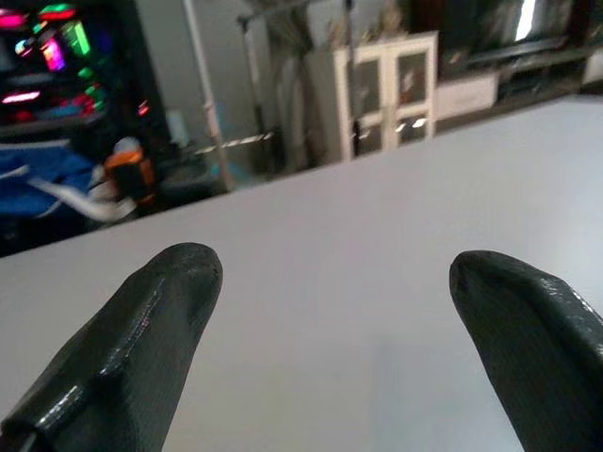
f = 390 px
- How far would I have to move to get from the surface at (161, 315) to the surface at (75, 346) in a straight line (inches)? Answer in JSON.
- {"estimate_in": 0.6}
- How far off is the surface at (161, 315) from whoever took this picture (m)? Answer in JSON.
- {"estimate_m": 0.070}
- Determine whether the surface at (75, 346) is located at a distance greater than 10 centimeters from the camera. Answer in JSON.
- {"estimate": false}
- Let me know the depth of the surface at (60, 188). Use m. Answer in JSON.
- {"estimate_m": 0.665}
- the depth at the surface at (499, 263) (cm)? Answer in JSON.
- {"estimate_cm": 8.6}
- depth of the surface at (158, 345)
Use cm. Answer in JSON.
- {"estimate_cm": 6.9}
